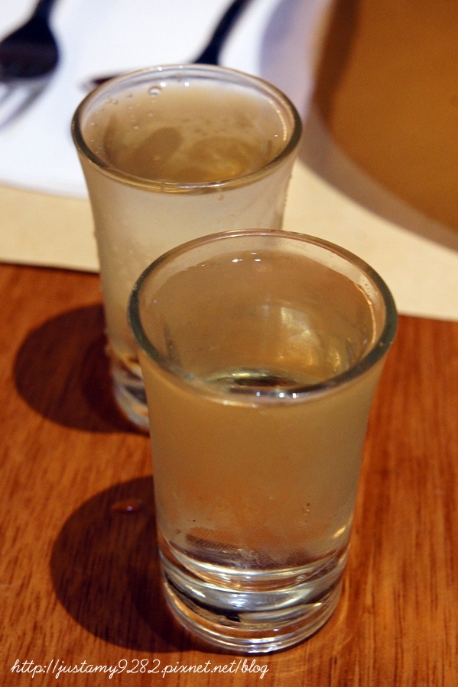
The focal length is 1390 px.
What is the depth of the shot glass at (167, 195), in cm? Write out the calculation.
Opposite edges: (92, 91), (147, 429)
Physical span: about 7.9 cm
Apparent span = sqrt((147 - 92)^2 + (429 - 91)^2) = 342 px
Distance = focal length * physical span / apparent span = 1390 * 7.9 / 342 = 32.1 cm
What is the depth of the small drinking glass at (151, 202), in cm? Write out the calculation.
Opposite edges: (92, 91), (147, 429)
Physical span: about 7.9 cm
Apparent span = sqrt((147 - 92)^2 + (429 - 91)^2) = 342 px
Distance = focal length * physical span / apparent span = 1390 * 7.9 / 342 = 32.1 cm
